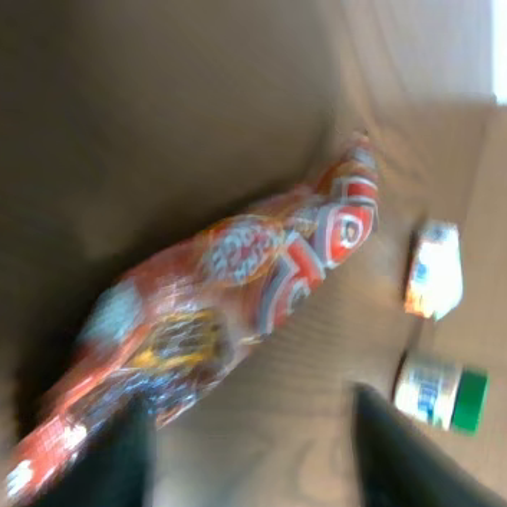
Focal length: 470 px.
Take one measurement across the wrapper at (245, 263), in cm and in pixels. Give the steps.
Real size ≈ 16.1 cm
Edges: (17, 463), (371, 154)
Size in the image = √((371 − 17)² + (463 − 154)²) = 470 px
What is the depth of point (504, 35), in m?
0.630
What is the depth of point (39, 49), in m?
0.096
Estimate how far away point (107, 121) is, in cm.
11.4
